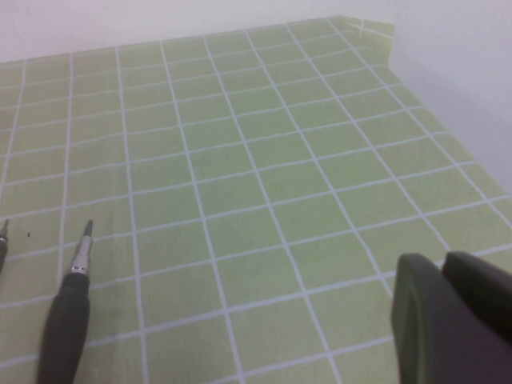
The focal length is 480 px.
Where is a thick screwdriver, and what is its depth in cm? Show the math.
Location: (68, 320)
Edges: (53, 300), (89, 307)
Apparent size = √((89 - 53)² + (307 - 300)²) = 37 px
Real size ≈ 2.3 cm
Depth = focal length · real size / apparent size = 480 · 2.3 / 37 = 29.8 cm
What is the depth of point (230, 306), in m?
0.29
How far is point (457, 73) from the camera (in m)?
0.63
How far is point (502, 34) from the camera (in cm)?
59.9
